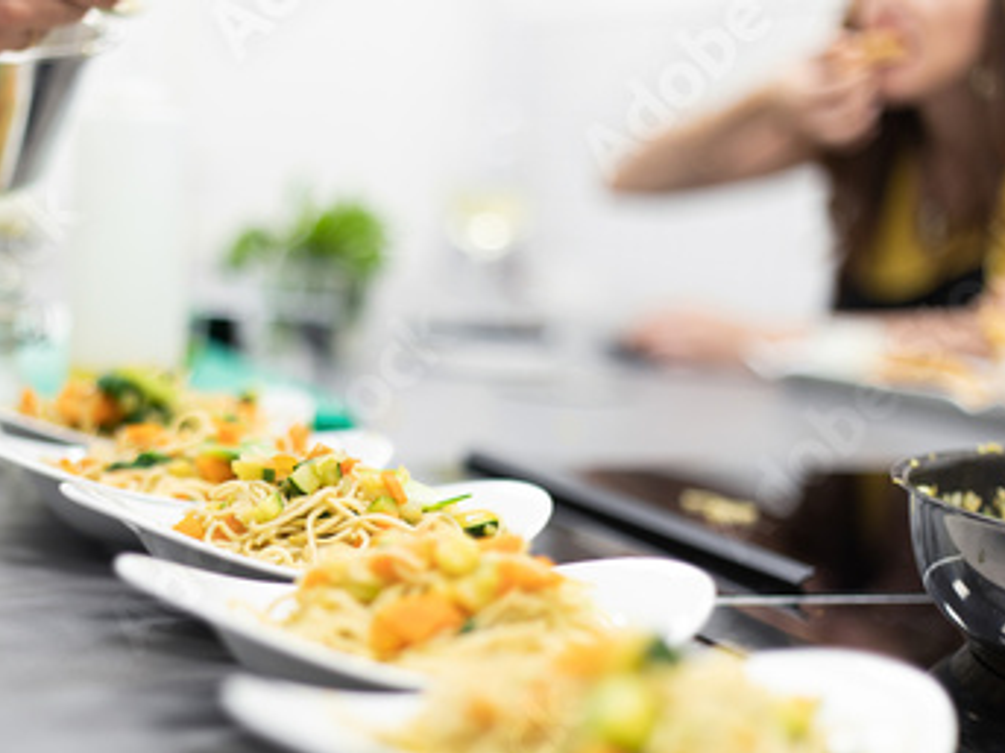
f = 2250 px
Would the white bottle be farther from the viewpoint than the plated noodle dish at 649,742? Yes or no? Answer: yes
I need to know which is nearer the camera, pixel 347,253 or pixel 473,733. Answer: pixel 473,733
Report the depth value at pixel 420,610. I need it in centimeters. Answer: 96.4 centimeters
